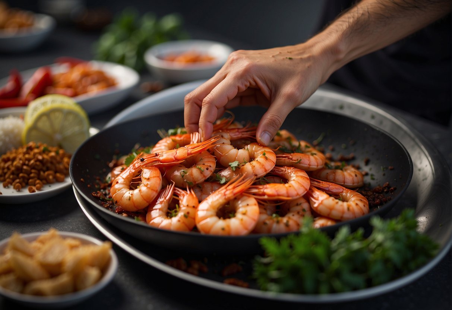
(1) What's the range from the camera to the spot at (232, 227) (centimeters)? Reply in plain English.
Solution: Maybe 50.0 cm.
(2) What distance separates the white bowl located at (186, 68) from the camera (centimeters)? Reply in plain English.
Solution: Looks like 91.5 cm.
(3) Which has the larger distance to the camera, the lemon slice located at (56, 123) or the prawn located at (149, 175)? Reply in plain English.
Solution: I think the lemon slice.
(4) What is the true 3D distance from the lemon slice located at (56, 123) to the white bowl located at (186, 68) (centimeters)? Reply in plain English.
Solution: About 28.2 cm, straight-line.
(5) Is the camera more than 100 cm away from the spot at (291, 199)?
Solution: No.
